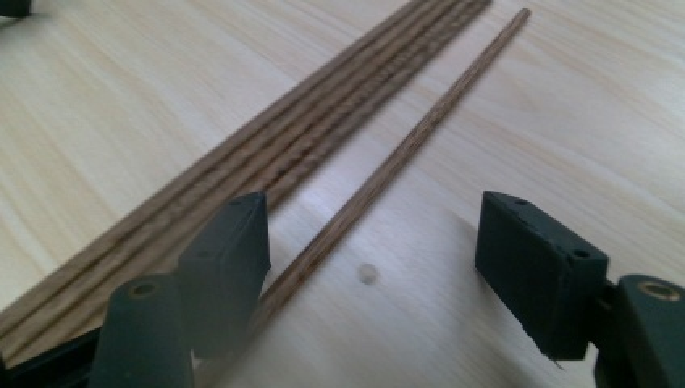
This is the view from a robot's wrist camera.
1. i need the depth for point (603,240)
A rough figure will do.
Somewhere near 4in.
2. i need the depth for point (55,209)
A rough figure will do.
Somewhere near 5in.
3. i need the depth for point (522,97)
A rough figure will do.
Somewhere near 5in.
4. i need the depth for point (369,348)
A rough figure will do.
Somewhere near 4in.
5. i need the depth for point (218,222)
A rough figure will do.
Somewhere near 3in.
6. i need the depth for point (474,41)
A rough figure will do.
Somewhere near 6in.
